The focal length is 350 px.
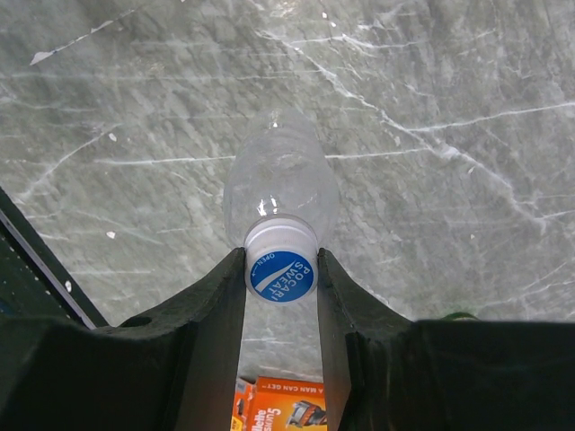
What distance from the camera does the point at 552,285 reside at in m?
0.413

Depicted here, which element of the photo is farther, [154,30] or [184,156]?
[184,156]

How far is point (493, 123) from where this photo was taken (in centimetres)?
34.0

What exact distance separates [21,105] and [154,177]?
0.444ft

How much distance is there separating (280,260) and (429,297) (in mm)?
336

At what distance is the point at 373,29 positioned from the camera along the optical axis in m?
0.307

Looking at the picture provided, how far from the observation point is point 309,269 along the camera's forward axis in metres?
0.137

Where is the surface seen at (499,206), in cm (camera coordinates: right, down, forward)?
(21.8, -0.8, 37.3)

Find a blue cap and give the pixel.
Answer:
[280, 274]

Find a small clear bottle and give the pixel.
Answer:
(280, 184)

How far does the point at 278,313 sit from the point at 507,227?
0.351 metres

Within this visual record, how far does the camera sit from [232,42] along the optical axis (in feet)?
1.017

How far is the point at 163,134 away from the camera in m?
0.339

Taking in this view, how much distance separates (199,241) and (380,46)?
0.864ft

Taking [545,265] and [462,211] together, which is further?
[545,265]

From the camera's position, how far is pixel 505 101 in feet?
1.090

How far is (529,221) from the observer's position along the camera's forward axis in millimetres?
380

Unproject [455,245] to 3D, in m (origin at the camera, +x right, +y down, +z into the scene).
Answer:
(0.179, 0.036, 0.390)
